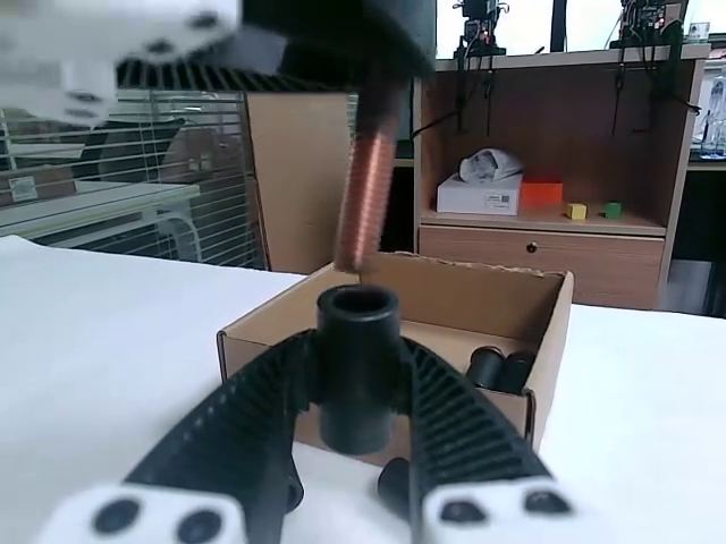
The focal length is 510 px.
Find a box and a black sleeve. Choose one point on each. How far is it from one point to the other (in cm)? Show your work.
Box: at (533, 329), depth ≈ 41.5 cm
Black sleeve: at (357, 380), depth ≈ 12.8 cm
Gap across the image ≈ 13.6 cm
Depth gap = 41.5 − 12.8 = 28.7 cm
Distance = √(gap across the image² + depth gap²) = √(13.6² + 28.7²) = 31.8 cm
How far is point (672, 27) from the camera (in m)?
1.353
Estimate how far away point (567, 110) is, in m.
1.646
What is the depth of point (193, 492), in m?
0.080
